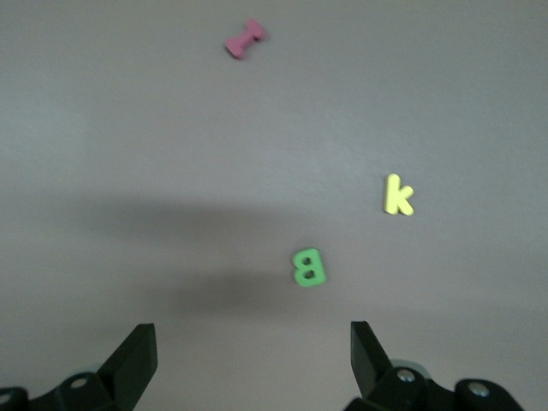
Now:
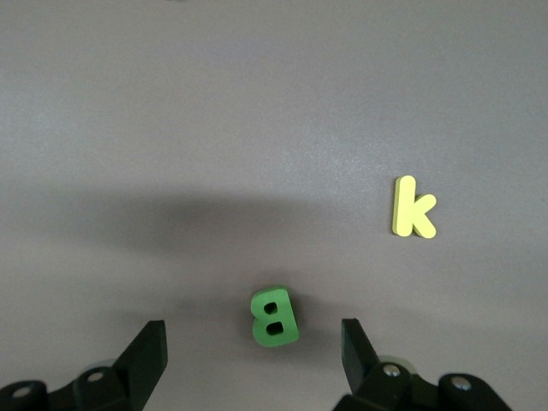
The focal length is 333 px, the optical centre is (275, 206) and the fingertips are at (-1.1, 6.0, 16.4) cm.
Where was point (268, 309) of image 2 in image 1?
[305, 262]
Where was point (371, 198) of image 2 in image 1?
[370, 189]
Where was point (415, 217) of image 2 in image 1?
[399, 201]
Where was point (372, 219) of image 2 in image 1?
[370, 203]
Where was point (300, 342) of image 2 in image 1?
[325, 284]
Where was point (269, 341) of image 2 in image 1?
[305, 282]
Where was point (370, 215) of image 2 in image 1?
[369, 200]
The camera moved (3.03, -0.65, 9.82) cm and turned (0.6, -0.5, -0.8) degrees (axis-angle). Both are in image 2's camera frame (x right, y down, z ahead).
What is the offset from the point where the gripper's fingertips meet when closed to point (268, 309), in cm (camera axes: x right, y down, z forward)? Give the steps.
In image 1: (305, 262)
Lens distortion: small
With the camera's turn undone = (305, 262) rotated by (-0.6, 0.5, 0.8) degrees = (307, 266)
Shift in y = 266 − 309 = -43 px
Pixels from centre = 266 − 206 = 60 px
Depth = (focal length × move down − pixels from centre × move ahead) / shift = (333 × (-0.65) − 60 × 9.82) / (-43) = (-216.45 − 589.2) / (-43) = -805.65 / (-43) = 18.7 cm
Right of the camera = (x − centre x) × depth / focal length = (268 − 275) × 18.7 / 333 = -0.4 cm
Down from the camera = (y − centre y) × depth / focal length = (309 − 206) × 18.7 / 333 = 5.8 cm
From the fingertips = (right, down, depth) − fingertips = (-0.4, 5.8, 18.7) − (-1.1, 6.0, 16.4) = (0.7, -0.2, 2.3) cm
Between the fingers? no
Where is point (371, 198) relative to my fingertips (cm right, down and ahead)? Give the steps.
In image 1: (370, 189)
Lens distortion: small
With the camera's turn undone = (370, 189) rotated by (-0.6, 0.5, 0.8) degrees = (373, 194)
Shift in y = 194 − 198 = -4 px, too small to triangulate
Estimated depth ≈ 18.7 cm
Right of the camera = (x − centre x) × depth / focal length = (371 − 275) × 18.7 / 333 = 5.4 cm
Down from the camera = (y − centre y) × depth / focal length = (198 − 206) × 18.7 / 333 = -0.4 cm
From the fingertips = (right, down, depth) − fingertips = (5.4, -0.4, 18.7) − (-1.1, 6.0, 16.4) = (6.5, -6.4, 2.3) cm
Between the fingers? no
